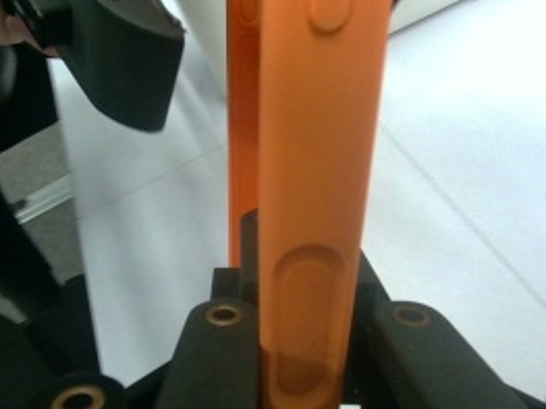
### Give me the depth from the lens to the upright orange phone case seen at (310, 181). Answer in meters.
0.057 metres

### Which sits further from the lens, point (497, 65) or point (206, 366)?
point (497, 65)

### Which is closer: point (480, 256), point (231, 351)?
point (231, 351)

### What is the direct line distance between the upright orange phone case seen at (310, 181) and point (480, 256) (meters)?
0.186 metres

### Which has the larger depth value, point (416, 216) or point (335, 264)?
point (416, 216)

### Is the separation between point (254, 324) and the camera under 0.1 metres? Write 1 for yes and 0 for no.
1

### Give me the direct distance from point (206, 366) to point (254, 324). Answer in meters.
0.013 metres

